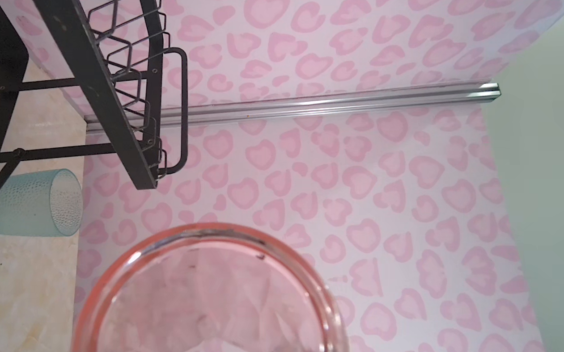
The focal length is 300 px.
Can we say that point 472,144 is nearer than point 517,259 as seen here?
No

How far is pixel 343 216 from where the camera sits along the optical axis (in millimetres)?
720

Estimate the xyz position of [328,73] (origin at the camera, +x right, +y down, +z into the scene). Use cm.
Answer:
(8.6, -20.1, 69.9)

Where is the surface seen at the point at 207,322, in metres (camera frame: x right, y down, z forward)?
(-0.019, 0.034, 0.070)

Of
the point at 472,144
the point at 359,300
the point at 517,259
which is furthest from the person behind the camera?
the point at 472,144

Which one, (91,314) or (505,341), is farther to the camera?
(505,341)

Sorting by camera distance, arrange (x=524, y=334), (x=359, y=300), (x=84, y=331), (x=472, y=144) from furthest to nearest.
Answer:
(x=472, y=144) > (x=524, y=334) > (x=359, y=300) > (x=84, y=331)

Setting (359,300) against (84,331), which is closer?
(84,331)

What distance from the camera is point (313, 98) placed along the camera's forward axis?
75.6 centimetres

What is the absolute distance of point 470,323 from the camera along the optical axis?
70.1 centimetres

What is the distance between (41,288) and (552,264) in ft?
3.135

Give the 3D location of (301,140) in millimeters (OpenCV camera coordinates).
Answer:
(35, -76, 756)

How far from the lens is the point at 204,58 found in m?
0.579

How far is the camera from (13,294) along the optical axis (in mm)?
338

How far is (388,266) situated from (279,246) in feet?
2.234

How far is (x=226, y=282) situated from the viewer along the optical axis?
0.077 metres

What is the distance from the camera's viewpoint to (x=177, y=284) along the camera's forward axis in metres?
0.073

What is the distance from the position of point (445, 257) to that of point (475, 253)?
6.6 cm

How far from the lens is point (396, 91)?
0.795 metres

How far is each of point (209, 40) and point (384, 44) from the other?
1.110 ft

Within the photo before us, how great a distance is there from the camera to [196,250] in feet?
0.259

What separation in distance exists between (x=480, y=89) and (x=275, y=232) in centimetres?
56.1

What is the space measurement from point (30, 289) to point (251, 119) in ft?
1.826
